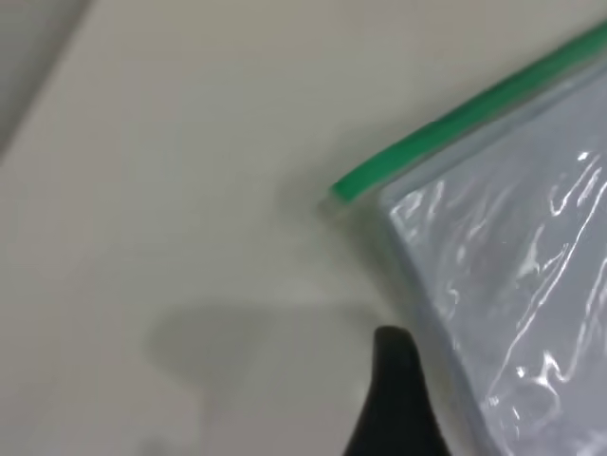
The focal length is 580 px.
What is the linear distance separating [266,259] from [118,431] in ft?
0.318

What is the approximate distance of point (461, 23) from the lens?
28.4 cm

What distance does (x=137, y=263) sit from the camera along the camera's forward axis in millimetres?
263

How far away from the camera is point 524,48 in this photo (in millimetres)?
278

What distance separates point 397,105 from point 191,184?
10.5 centimetres

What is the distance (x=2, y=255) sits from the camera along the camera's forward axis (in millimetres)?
261

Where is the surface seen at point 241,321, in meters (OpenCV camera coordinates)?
(-0.031, 0.039, 0.260)

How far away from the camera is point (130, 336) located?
25.7 centimetres

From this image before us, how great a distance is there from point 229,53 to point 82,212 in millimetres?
102

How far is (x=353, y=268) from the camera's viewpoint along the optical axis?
0.265 m

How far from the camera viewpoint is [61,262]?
10.30 inches

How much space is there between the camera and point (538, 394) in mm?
246

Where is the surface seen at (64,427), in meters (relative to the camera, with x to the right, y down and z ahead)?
(-0.105, 0.082, 0.251)

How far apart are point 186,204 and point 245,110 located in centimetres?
5.3

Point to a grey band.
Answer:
[29,57]
